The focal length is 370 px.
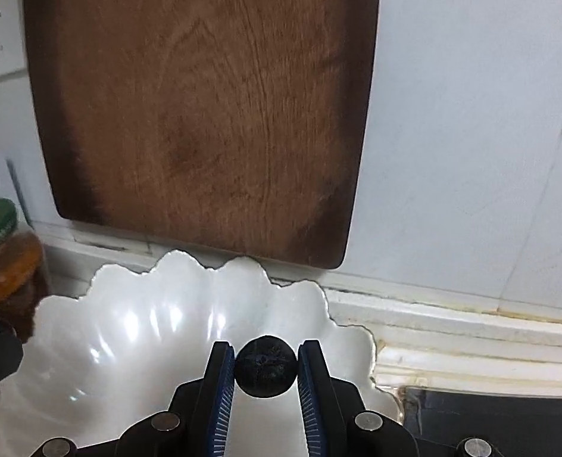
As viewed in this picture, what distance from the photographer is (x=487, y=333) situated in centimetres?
29.1

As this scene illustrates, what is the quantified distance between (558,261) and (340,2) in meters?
0.265

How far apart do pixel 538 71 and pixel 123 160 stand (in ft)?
0.998

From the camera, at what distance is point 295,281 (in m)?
0.318

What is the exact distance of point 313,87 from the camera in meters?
0.201

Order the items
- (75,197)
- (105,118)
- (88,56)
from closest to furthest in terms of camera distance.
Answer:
(88,56), (105,118), (75,197)

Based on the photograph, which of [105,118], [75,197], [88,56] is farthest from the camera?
[75,197]

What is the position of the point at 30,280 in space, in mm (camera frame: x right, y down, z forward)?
(-198, 38, 241)

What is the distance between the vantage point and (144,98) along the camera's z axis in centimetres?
22.8

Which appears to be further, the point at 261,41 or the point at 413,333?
the point at 413,333

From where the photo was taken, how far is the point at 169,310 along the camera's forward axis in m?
0.302

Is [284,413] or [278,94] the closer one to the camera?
[278,94]

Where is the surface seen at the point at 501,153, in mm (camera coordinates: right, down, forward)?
(155, -55, 222)

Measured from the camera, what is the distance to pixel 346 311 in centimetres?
31.4

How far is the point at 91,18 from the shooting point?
20.1 cm

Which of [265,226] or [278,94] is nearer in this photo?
[278,94]

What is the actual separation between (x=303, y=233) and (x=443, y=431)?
193 mm

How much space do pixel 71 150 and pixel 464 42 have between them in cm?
30.2

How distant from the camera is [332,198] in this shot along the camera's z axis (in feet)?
0.770

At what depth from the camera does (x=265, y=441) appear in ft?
0.764

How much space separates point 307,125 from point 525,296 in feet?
0.815

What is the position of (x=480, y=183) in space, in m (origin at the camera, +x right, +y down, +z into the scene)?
(0.145, -0.034, 0.238)

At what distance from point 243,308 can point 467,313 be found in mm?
201
